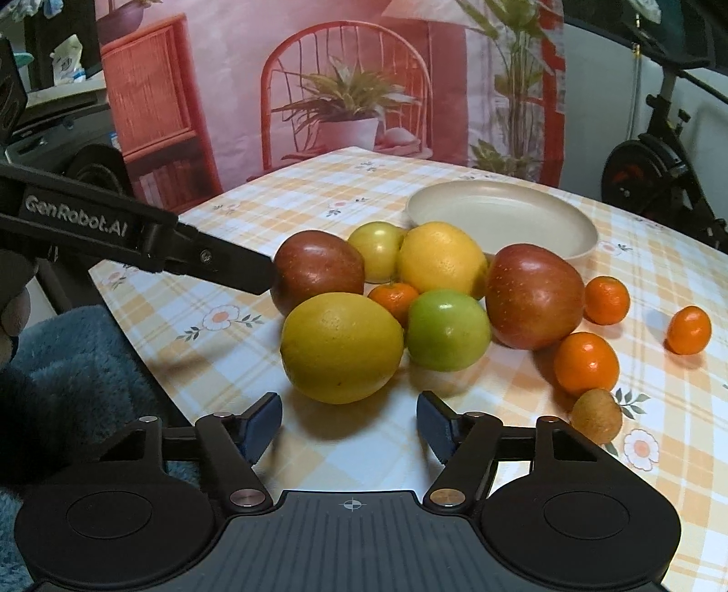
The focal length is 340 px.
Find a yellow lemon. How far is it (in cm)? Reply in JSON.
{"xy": [342, 346], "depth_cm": 15.0}
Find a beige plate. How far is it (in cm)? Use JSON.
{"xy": [501, 214], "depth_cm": 33.8}
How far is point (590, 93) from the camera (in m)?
0.941
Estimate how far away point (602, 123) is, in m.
1.011
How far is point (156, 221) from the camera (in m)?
0.086
